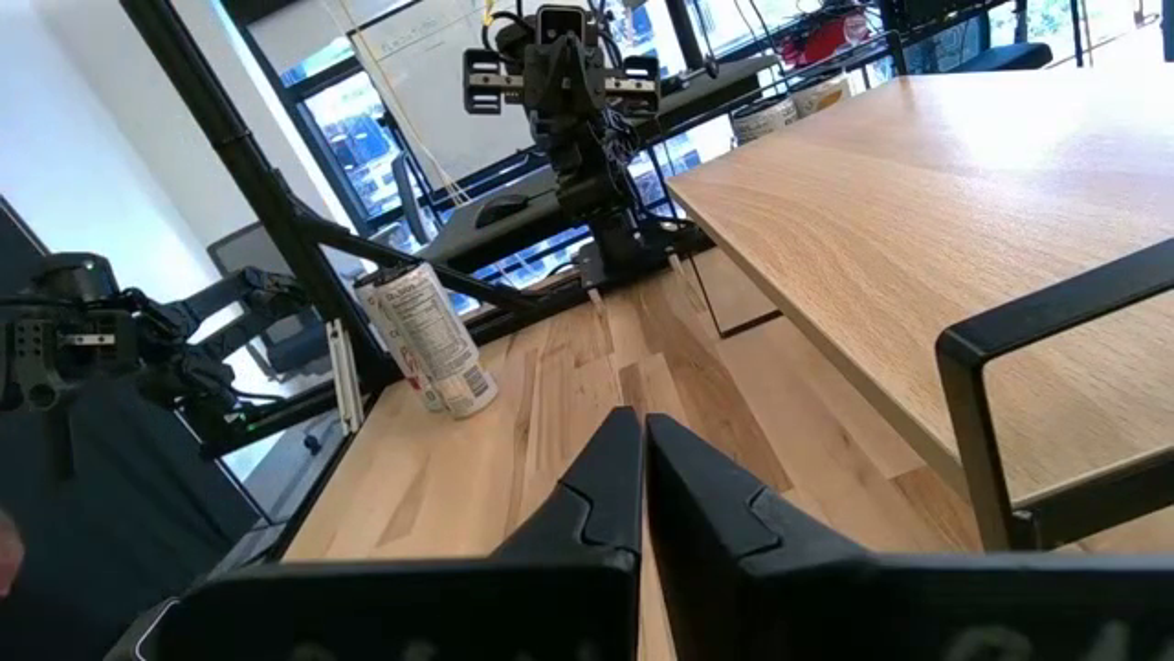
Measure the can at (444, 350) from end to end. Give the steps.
Real size ≈ 15.6 cm
Edges: (396, 270), (480, 409)
Size in the image = √((480 − 396)² + (409 − 270)²) = 162 px
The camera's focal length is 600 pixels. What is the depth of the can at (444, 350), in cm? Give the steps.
Distance from the camera = focal length × real size / size in the image = 600 × 15.6 / 162 = 57.8 cm
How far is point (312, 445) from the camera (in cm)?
332.3
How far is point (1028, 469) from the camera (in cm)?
10.8
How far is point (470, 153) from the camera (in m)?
3.472
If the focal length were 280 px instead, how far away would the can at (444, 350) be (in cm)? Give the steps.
Distance from the camera = focal length × real size / size in the image = 280 × 15.6 / 162 = 27.0 cm
